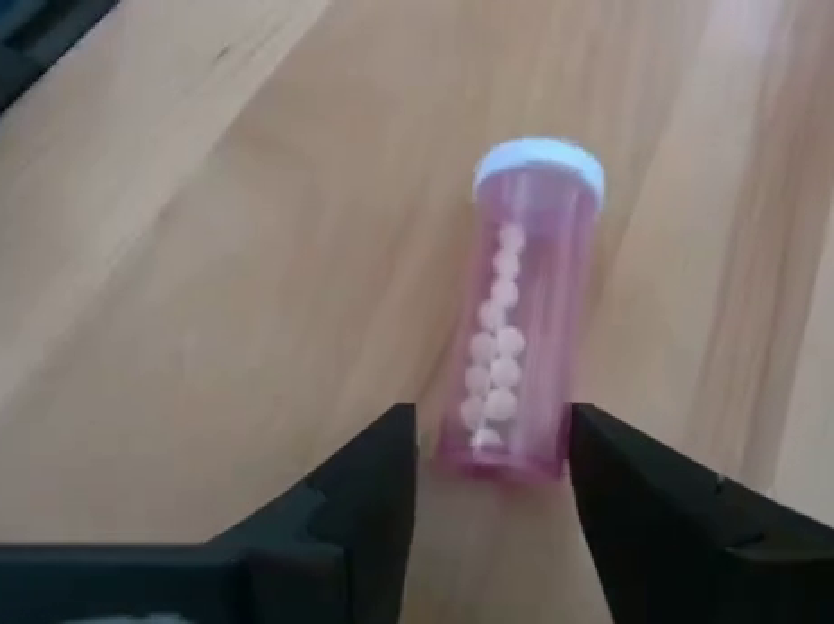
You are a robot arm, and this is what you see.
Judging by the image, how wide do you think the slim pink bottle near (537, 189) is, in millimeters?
21
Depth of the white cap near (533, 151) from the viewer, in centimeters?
10.9
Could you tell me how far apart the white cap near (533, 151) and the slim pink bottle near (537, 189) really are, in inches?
0.3
